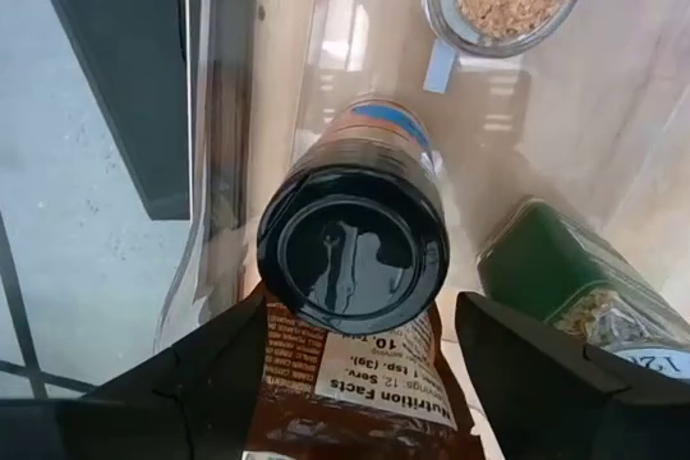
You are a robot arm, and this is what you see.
<question>To bring the camera into contact with one of the green-lidded jar at (x=573, y=288) or the black-capped jar at (x=355, y=249), which needs more travel?</question>
<answer>The green-lidded jar</answer>
<question>If I want a cropped picture showing the black-capped jar at (x=355, y=249) without the green-lidded jar at (x=573, y=288), should I cut from the left or right side?</question>
<answer>Right</answer>
<question>Suppose a detector swapped the horizontal pixel positions of the green-lidded jar at (x=573, y=288) and the black-capped jar at (x=355, y=249), with x growing rightward. Would the x-value it gives the green-lidded jar at (x=573, y=288) be too small or too large?</question>
<answer>Too small</answer>
